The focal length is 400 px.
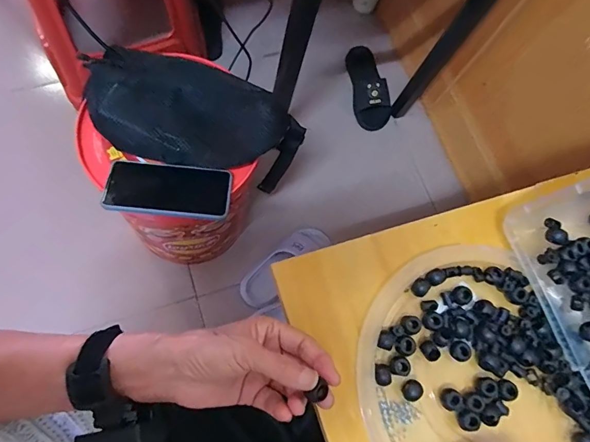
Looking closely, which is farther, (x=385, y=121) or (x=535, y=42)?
(x=385, y=121)

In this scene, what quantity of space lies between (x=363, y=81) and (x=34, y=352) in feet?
3.120

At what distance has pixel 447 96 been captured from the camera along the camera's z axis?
3.292 ft

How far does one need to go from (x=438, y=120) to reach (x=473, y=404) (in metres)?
0.842

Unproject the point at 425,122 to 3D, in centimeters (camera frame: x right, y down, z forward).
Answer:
(32.9, -25.2, 104.9)

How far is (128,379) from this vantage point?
0.283 meters

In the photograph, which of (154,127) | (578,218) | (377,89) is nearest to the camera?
(578,218)

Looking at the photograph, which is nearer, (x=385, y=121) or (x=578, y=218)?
(x=578, y=218)

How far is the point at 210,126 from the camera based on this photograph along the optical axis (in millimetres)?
544

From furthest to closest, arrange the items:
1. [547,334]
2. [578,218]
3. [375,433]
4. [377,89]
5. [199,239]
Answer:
[377,89] > [199,239] > [578,218] > [547,334] > [375,433]

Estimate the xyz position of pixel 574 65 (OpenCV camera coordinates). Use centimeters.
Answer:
(45.1, -25.3, 68.7)

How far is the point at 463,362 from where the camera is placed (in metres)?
0.373

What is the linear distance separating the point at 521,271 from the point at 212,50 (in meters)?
0.917

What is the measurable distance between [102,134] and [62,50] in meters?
0.439

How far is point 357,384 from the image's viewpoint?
34.9cm

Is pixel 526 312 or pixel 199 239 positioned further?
pixel 199 239

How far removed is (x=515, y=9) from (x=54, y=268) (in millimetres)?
2078

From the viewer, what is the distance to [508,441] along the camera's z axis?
362 mm

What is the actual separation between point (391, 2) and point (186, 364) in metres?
1.114

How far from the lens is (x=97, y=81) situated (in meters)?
0.518

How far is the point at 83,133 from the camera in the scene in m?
0.541

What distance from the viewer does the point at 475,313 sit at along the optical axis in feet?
1.255

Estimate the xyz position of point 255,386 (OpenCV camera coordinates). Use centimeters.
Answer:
(-3.3, 13.3, 32.0)
